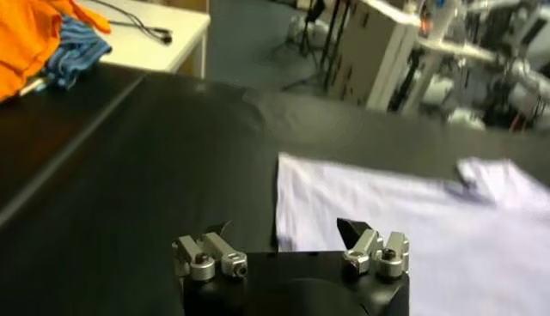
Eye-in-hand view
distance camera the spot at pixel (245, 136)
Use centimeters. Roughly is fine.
Maybe 49cm.

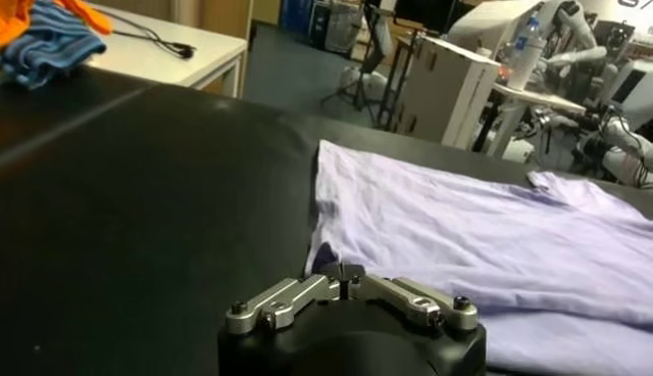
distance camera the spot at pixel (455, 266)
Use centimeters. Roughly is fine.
Maybe 31cm.

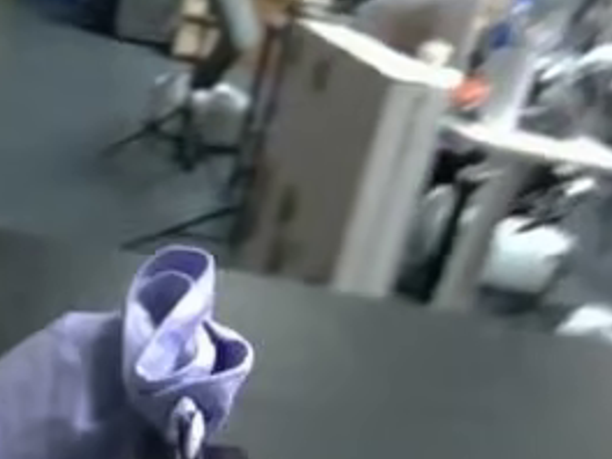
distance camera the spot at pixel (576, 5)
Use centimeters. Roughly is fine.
Maybe 285cm.

